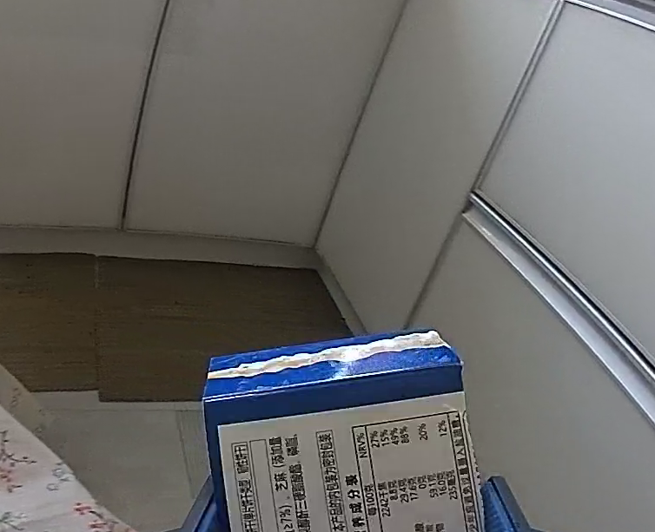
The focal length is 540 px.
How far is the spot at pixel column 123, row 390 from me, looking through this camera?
75.1 centimeters
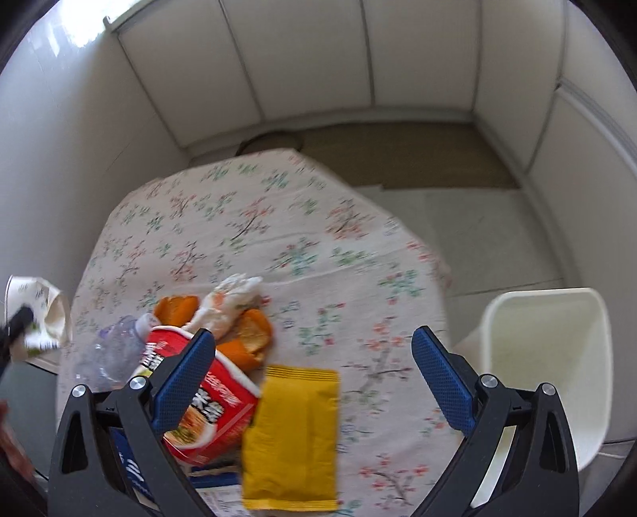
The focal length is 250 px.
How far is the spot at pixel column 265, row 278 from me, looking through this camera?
24.8 centimeters
